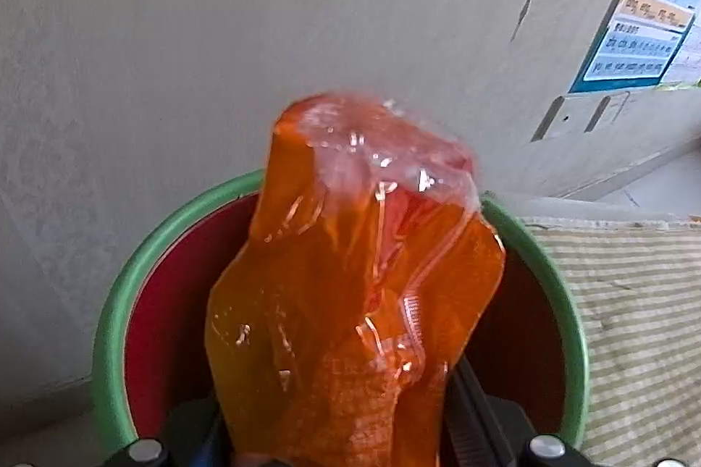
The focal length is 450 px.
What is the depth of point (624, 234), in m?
0.328
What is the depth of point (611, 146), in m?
0.879
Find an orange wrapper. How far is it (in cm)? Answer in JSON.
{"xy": [352, 332], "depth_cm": 8.4}
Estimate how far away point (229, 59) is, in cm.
30.4
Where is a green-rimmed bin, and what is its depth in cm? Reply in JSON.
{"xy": [573, 347], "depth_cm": 21.5}
